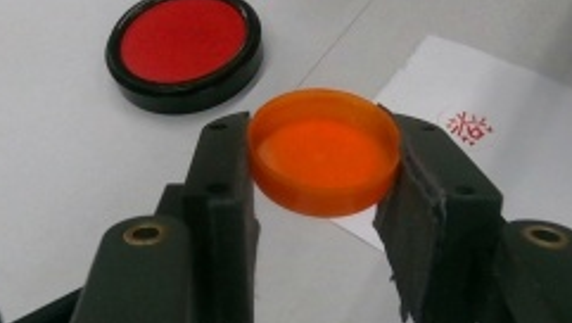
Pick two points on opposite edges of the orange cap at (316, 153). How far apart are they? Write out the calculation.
Real span ≈ 2.5 cm
Opposite edges: (250, 153), (399, 153)
Span in pixels = 399 - 250 = 149 px
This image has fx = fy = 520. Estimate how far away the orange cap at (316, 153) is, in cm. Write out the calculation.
Depth = focal length * real span / span in pixels = 520 * 2.5 / 149 = 8.7 cm
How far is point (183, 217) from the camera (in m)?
0.080
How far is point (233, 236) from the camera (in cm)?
7.7
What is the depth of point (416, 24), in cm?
23.4
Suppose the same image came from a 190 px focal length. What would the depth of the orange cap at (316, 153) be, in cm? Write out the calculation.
Depth = focal length * real span / span in pixels = 190 * 2.5 / 149 = 3.2 cm
